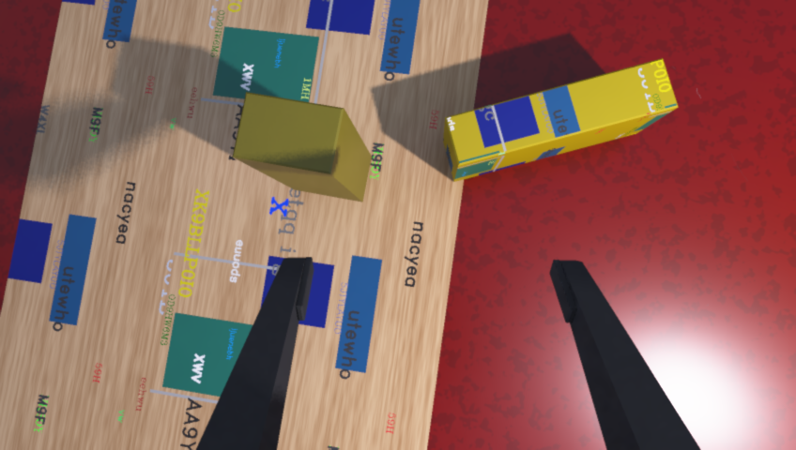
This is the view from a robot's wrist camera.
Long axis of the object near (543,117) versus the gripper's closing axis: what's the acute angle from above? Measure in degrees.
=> about 15°
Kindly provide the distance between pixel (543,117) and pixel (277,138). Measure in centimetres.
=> about 12 cm
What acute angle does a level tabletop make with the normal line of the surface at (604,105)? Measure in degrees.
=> about 90°
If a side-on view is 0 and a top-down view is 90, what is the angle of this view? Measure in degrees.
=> about 84°
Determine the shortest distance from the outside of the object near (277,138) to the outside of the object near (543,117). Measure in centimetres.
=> about 4 cm
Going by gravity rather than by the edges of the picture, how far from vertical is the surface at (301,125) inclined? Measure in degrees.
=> about 90°
